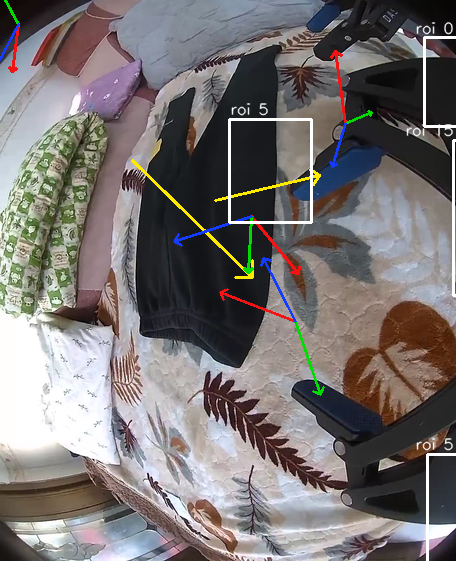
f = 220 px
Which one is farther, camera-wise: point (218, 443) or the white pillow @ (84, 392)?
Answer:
white pillow @ (84, 392)
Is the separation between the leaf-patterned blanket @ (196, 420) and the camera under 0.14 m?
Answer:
No.
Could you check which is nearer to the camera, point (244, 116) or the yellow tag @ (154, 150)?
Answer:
point (244, 116)
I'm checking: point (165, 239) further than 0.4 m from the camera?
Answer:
No.
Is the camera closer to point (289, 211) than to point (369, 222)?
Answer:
No.
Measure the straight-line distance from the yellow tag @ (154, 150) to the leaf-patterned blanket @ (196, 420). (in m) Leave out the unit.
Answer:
0.520
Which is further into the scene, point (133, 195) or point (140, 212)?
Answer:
point (133, 195)
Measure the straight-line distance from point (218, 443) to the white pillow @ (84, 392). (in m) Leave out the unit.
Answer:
0.341
